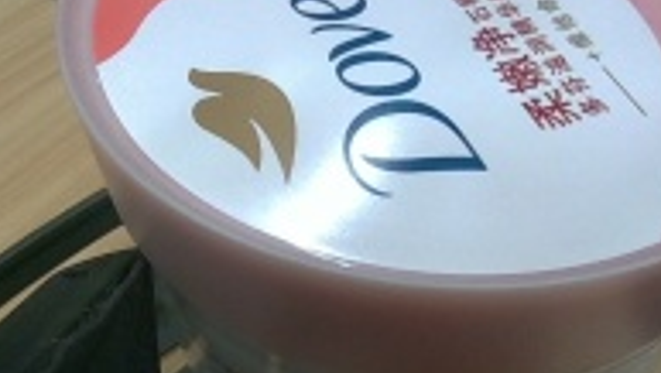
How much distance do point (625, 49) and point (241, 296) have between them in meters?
0.048

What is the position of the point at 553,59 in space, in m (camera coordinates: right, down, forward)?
(0.023, -0.013, 0.079)

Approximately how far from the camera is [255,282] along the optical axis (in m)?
0.069

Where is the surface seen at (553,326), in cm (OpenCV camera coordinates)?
(2.0, 1.3, 6.6)

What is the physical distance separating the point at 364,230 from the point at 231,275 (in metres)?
0.014

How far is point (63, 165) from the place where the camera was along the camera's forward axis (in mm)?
267

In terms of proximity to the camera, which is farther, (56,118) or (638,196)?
(56,118)

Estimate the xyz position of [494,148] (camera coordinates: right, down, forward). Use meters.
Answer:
(0.016, -0.004, 0.072)

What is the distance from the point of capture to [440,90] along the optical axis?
0.077m

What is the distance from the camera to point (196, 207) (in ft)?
0.226

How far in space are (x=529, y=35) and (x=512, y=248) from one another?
0.092ft

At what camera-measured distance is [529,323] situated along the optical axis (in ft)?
0.213

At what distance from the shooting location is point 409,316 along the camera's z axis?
65 mm

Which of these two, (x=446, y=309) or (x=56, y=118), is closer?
(x=446, y=309)

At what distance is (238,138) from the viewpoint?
0.243ft

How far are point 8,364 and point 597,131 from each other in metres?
0.061

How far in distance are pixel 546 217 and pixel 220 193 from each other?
30 millimetres

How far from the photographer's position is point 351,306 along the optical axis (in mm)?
66

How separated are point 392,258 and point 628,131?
28 mm

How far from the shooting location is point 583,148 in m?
0.071
